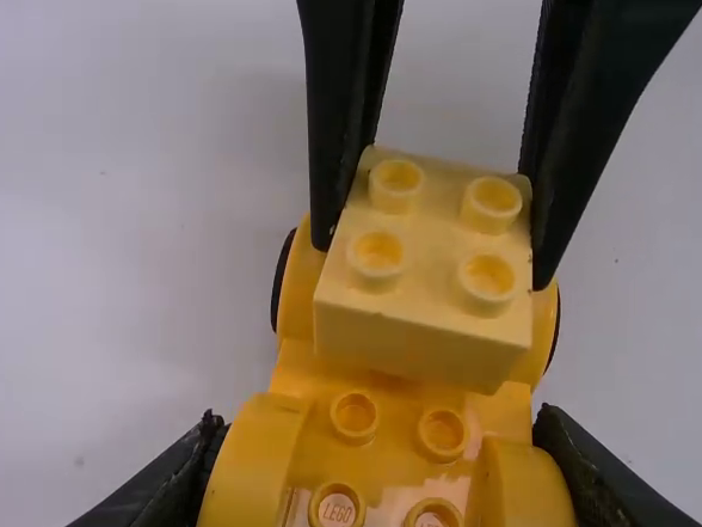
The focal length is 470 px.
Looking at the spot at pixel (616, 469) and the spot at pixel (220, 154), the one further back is the spot at pixel (220, 154).
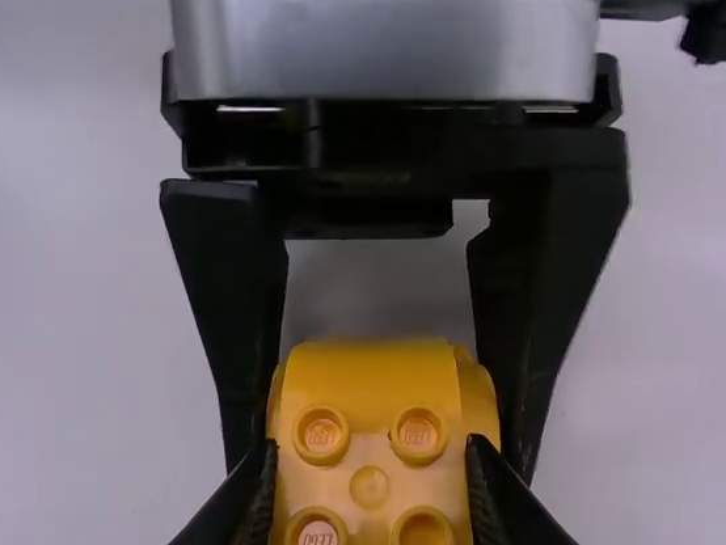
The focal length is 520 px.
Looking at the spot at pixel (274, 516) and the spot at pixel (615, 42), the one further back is the spot at pixel (615, 42).
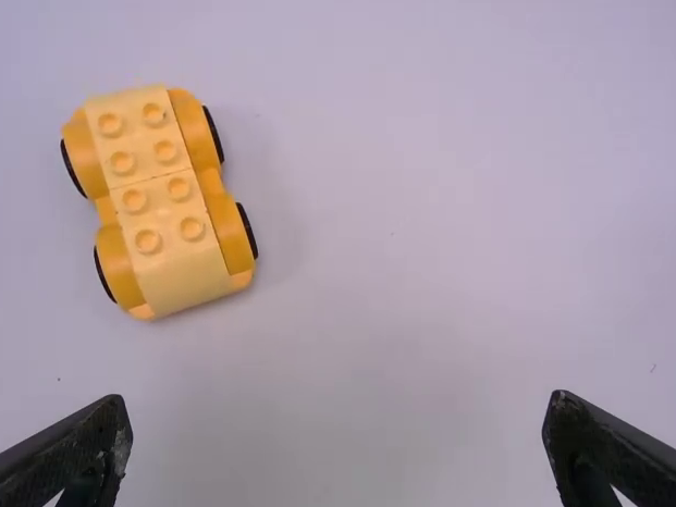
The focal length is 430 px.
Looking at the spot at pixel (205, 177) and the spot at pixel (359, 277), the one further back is the spot at pixel (359, 277).
